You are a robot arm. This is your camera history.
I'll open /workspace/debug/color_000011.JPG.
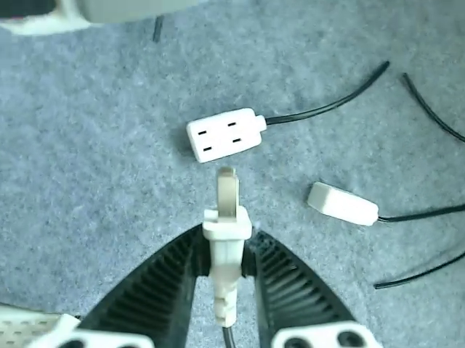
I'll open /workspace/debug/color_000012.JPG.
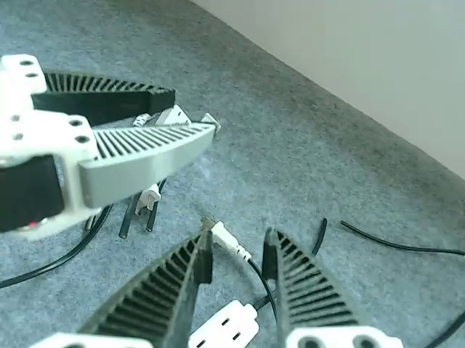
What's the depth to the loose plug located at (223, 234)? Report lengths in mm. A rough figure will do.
278
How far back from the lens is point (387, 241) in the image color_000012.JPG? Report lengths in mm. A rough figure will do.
332
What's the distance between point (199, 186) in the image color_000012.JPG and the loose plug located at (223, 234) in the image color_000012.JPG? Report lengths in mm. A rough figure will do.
56
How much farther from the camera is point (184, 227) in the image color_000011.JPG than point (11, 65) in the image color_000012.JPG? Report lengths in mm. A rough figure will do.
111
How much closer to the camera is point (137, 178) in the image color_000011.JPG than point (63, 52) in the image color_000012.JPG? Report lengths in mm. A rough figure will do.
144
